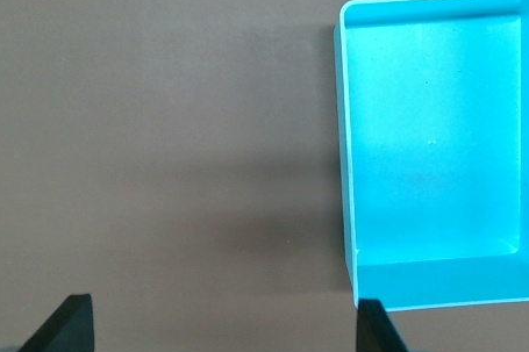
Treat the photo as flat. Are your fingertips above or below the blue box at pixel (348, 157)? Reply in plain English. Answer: In the photo, the fingertips are below the blue box at pixel (348, 157).
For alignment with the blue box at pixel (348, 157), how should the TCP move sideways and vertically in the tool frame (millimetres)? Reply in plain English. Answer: 106 millimetres to the right and 13 millimetres up in the gripper frame.
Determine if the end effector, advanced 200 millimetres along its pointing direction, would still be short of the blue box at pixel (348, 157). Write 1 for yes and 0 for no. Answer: 1
